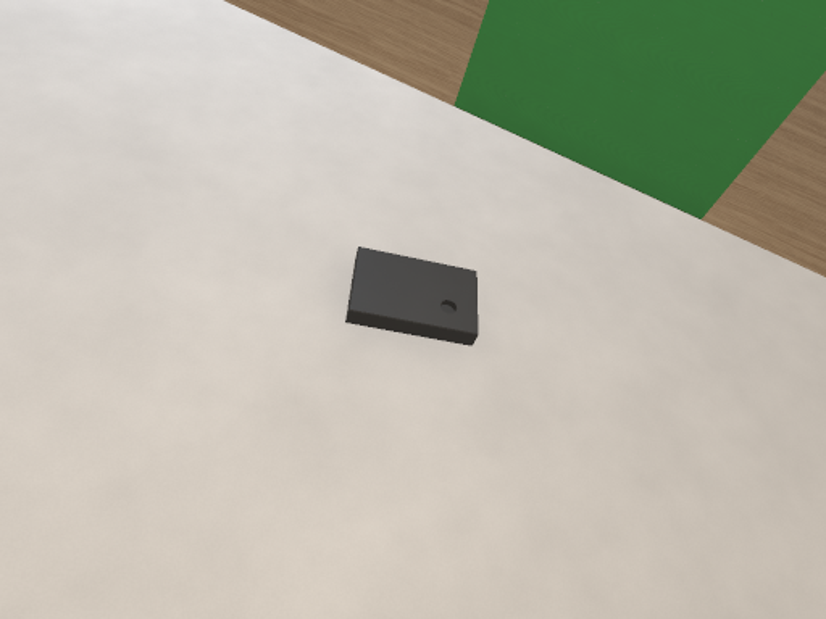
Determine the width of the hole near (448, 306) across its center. 0.9 cm
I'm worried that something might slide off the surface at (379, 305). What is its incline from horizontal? 1 deg
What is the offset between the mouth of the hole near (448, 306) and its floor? 0.4 cm
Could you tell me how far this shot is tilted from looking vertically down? 40 deg
